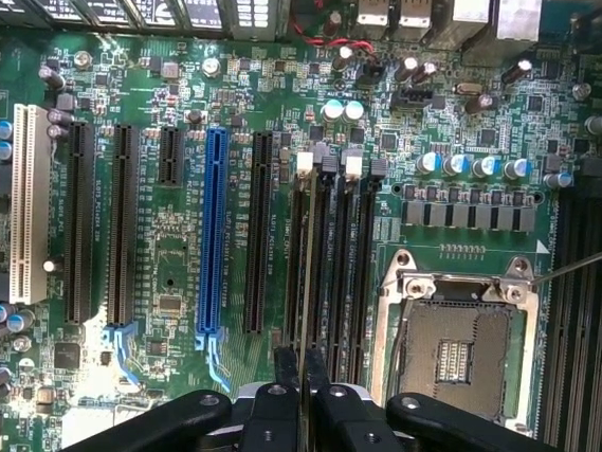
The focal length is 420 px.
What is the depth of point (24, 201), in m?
0.177
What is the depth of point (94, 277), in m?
0.191
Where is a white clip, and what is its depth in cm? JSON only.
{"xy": [306, 163], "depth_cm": 17.2}
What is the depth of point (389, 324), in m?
0.194
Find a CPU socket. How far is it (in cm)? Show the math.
Location: (454, 357)
Edges: (373, 332), (535, 345)
Size in pixels = sqrt((535 - 373)^2 + (345 - 332)^2) = 163 px
Physical size ≈ 7.8 cm
Distance from the camera = focal length * physical size / size in pixels = 420 * 7.8 / 163 = 20.1 cm
